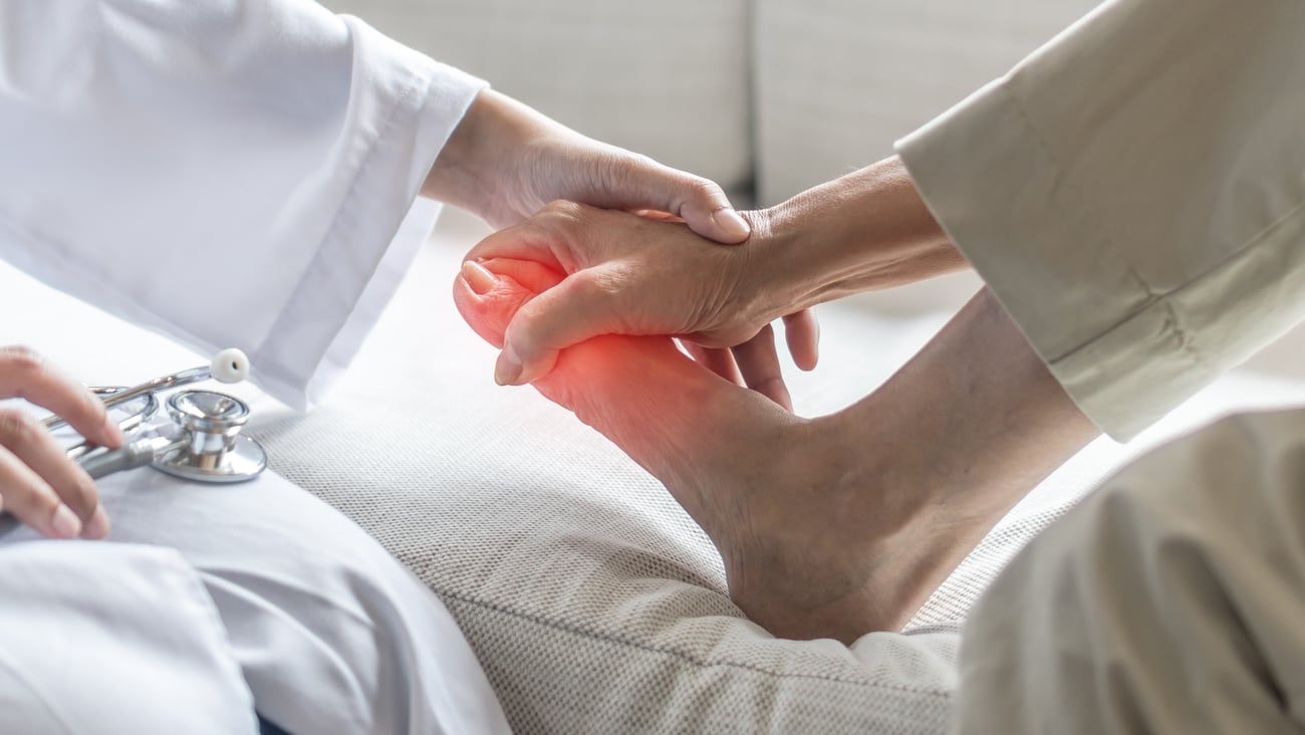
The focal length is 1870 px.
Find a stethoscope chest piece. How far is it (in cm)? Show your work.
Location: (212, 439)
Edges: (171, 397), (251, 479)
Span in pixels = √((251 - 171)² + (479 - 397)²) = 115 px
Physical span ≈ 4.7 cm
Depth = focal length · physical span / span in pixels = 1870 · 4.7 / 115 = 76.4 cm
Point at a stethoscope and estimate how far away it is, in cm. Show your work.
Location: (182, 433)
Edges: (48, 427), (247, 420)
Span in pixels = √((247 - 48)² + (427 - 420)²) = 199 px
Physical span ≈ 8.2 cm
Depth = focal length · physical span / span in pixels = 1870 · 8.2 / 199 = 77.1 cm
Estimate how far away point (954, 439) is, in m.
0.78
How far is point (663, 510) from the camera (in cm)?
88.4
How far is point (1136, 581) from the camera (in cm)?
59.3
